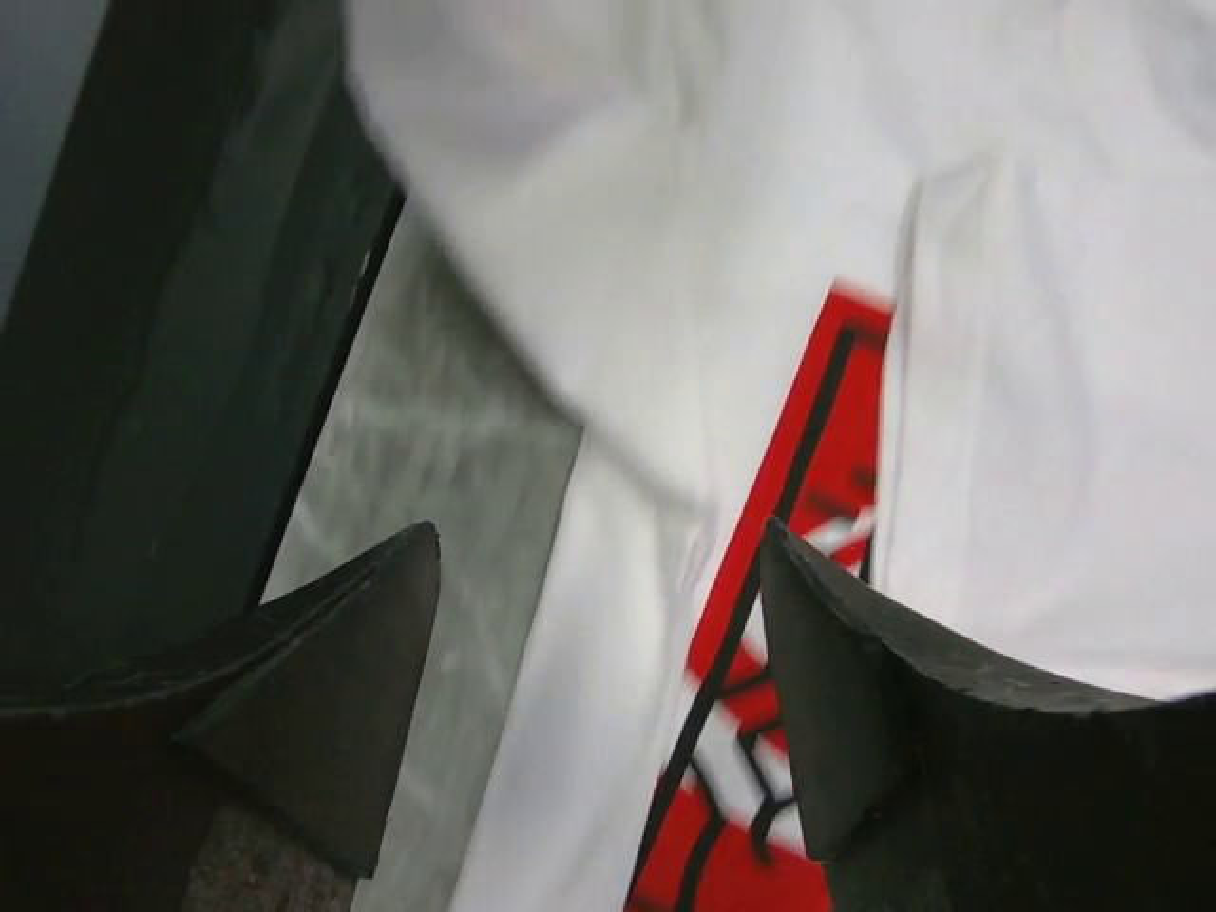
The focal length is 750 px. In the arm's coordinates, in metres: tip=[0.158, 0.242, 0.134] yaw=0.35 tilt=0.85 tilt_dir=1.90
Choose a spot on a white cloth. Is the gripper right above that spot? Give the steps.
White cloth: pixel (652, 179)
Where the gripper would land: (606, 495)
Offset right in the picture: about 0.017 m
Offset up in the picture: about 0.113 m
Picture right, in the arm's axes = (cos(yaw), sin(yaw)) = (cos(0.35), sin(0.35)) = (0.939, 0.343)
Picture up, in the arm's axes = (-sin(yaw), cos(yaw)) = (-0.343, 0.939)
Move = offset right * picture right + offset up * picture up = 0.017 * (0.939, 0.343) + 0.113 * (-0.343, 0.939) = (-0.023, 0.112) m
New position = tip + move = (0.158, 0.242) + (-0.023, 0.112) = (0.135, 0.354) m
Distance to move = sqrt((-0.023)^2 + 0.112^2) = 0.114 m
Lined up (within 0.02 m)? 0.114 >= 0.02, so no
